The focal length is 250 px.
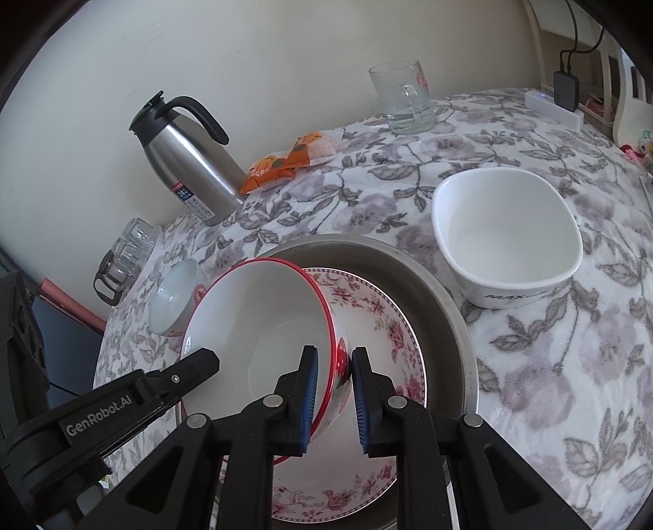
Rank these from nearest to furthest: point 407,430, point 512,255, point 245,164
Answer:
point 407,430
point 512,255
point 245,164

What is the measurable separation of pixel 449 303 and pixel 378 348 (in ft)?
0.181

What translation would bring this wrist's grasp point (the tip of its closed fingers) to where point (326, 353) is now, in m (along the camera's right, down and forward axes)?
(-0.004, 0.002, 0.014)

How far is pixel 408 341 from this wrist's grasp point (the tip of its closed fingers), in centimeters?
4.3

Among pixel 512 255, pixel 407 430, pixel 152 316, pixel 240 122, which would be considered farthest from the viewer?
pixel 240 122

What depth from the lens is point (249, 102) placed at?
388 mm

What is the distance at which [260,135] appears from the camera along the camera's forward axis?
0.456m

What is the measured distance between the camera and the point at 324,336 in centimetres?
14.8

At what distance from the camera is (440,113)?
0.322 metres

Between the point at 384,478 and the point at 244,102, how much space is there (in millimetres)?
594

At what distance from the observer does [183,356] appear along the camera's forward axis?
14.3 centimetres

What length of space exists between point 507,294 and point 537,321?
2.35 inches

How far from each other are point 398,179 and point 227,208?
30.2 centimetres

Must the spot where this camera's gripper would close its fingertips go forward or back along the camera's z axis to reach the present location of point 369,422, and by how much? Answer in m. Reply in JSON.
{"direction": "back", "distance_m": 0.057}

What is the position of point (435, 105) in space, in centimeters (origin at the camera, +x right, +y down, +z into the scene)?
(19.1, -33.4, 34.2)

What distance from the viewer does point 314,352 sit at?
0.114 metres

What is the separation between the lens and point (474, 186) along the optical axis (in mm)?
166

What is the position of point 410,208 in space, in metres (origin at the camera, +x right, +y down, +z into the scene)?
(0.084, -0.084, 0.248)

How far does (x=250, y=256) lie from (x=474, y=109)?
1.459ft

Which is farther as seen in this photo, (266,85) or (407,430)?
(266,85)

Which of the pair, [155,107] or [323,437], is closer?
[323,437]

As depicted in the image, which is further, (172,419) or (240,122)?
(240,122)

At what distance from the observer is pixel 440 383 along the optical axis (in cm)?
11.4

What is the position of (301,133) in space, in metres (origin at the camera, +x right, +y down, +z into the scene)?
(-0.063, -0.330, 0.461)

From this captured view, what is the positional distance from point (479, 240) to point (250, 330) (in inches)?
8.11

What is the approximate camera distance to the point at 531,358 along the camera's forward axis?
133mm

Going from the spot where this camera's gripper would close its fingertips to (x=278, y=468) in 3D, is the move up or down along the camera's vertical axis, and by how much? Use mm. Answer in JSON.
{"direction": "down", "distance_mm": 91}
